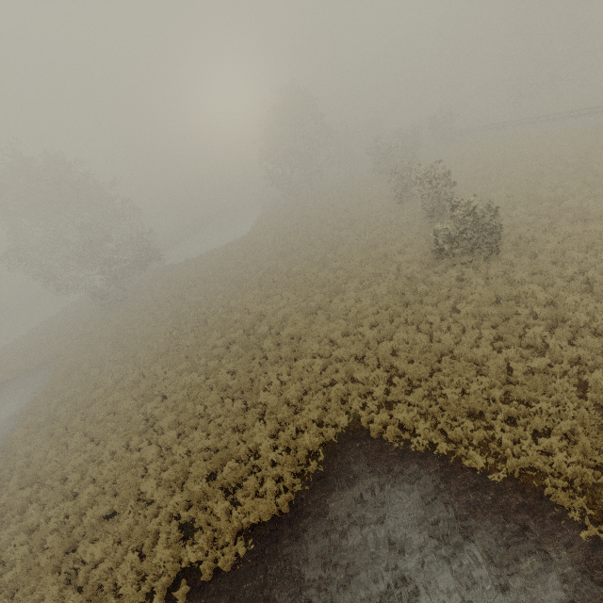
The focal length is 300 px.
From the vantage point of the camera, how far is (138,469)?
1191cm

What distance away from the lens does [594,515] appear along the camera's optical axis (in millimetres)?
6172

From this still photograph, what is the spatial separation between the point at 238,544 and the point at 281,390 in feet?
17.8

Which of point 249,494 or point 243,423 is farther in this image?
point 243,423

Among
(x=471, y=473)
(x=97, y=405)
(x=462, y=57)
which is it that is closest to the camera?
(x=471, y=473)

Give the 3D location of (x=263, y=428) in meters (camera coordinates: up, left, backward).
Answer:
(-4.71, 1.42, -11.20)

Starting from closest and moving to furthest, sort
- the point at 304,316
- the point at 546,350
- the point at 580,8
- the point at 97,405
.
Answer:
1. the point at 546,350
2. the point at 304,316
3. the point at 97,405
4. the point at 580,8

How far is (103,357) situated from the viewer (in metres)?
24.1

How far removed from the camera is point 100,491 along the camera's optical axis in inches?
469

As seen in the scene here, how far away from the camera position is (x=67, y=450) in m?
15.1

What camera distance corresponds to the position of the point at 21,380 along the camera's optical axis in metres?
28.4

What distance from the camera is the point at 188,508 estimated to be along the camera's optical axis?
10.0 m

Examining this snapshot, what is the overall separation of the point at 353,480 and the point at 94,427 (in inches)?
575

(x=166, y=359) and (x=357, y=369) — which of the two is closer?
(x=357, y=369)

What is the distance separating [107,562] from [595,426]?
45.5 ft

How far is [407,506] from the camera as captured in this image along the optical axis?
7.68m

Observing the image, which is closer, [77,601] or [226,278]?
[77,601]

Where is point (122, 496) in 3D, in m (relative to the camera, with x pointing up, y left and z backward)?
(-6.91, 6.34, -10.71)
